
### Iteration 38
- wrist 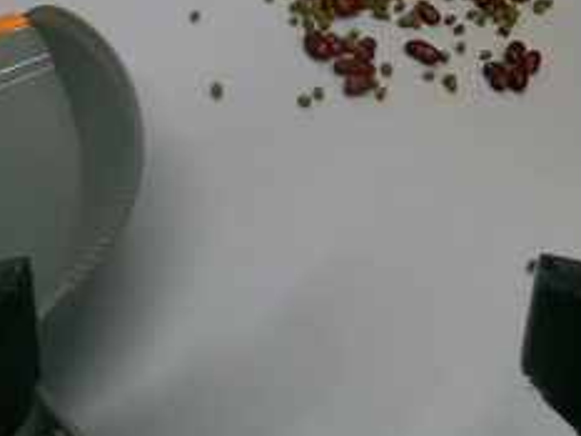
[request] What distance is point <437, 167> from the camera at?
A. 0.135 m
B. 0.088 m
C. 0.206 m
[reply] C.
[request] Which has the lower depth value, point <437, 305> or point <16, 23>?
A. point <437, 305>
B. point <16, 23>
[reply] A.

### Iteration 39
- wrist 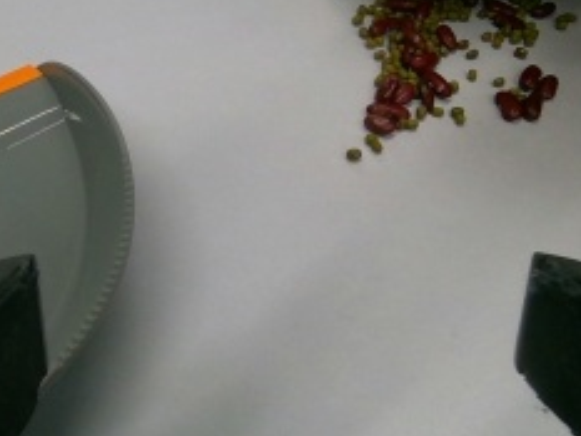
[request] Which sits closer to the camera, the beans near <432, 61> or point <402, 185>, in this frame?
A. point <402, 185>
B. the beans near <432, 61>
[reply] A.
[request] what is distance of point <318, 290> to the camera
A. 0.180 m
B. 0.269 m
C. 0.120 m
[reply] A.
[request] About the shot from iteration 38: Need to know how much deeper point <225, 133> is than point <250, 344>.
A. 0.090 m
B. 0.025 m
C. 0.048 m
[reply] C.
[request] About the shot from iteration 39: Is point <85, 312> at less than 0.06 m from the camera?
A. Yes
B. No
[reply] B.
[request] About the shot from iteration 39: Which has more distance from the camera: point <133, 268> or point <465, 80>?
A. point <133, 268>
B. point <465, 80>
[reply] B.
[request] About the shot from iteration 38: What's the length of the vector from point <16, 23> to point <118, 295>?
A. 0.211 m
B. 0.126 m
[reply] B.
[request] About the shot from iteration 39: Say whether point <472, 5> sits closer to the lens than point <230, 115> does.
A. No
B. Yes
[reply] A.
